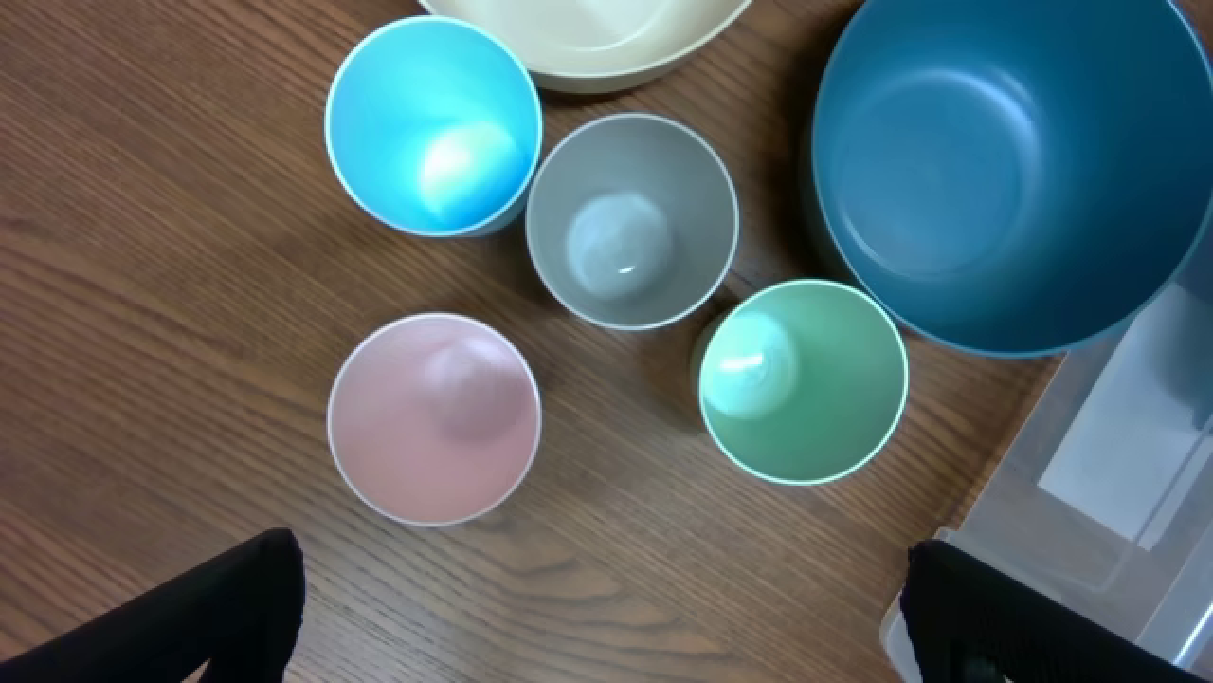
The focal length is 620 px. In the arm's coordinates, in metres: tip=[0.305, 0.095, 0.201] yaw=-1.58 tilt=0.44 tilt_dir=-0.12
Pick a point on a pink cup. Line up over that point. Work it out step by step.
Pink cup: at (433, 418)
Going straight down, the gripper lands at: (585, 402)
Offset right in the picture ≈ -0.073 m
Offset up in the picture ≈ -0.007 m
Picture right, in the arm's axes = (cos(yaw), sin(yaw)) = (cos(-1.58), sin(-1.58)) = (-0.009, -1.000)
Picture up, in the arm's axes = (-sin(yaw), cos(yaw)) = (1.000, -0.009)
Move = offset right × picture right + offset up × picture up = -0.073 × (-0.009, -1.000) + (-0.007) × (1.000, -0.009) = (-0.006, 0.073) m
Target = tip + move = (0.305, 0.095) + (-0.006, 0.073) = (0.299, 0.168) m
Length of the move = √((-0.006)² + 0.073²) = 0.073 m
Already lined up (within 0.02 m)? 0.073 ≥ 0.02, so no
